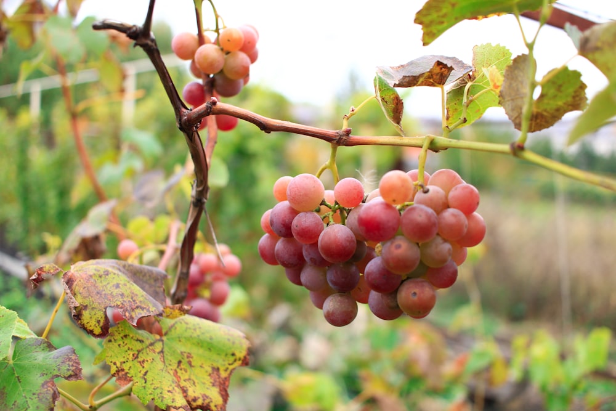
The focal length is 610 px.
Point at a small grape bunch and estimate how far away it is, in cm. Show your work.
Pixel: (372, 241)
Endpoints: (258, 246), (483, 233)
Size in pixels = sqrt((483 - 258)**2 + (246 - 233)**2) = 225 px
Physical size ~ 11.0 cm
Depth = focal length * physical size / size in pixels = 610 * 11.0 / 225 = 29.8 cm
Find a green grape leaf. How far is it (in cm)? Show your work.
Pixel: (113, 292)
Endpoints: (67, 295), (163, 289)
Size in pixels = sqrt((163 - 67)**2 + (295 - 289)**2) = 96 px
Physical size ~ 5.0 cm
Depth = focal length * physical size / size in pixels = 610 * 5.0 / 96 = 31.8 cm
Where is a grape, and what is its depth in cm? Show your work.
Pixel: (400, 255)
Endpoints: (382, 246), (417, 264)
Size in pixels = sqrt((417 - 382)**2 + (264 - 246)**2) = 39 px
Physical size ~ 1.8 cm
Depth = focal length * physical size / size in pixels = 610 * 1.8 / 39 = 28.2 cm
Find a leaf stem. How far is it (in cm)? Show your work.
Pixel: (53, 315)
Endpoints: (43, 337), (64, 291)
Size in pixels = sqrt((64 - 43)**2 + (337 - 291)**2) = 51 px
Physical size ~ 2.7 cm
Depth = focal length * physical size / size in pixels = 610 * 2.7 / 51 = 32.3 cm
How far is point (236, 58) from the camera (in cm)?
37.0
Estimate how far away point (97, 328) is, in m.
0.304
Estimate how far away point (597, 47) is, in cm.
24.7
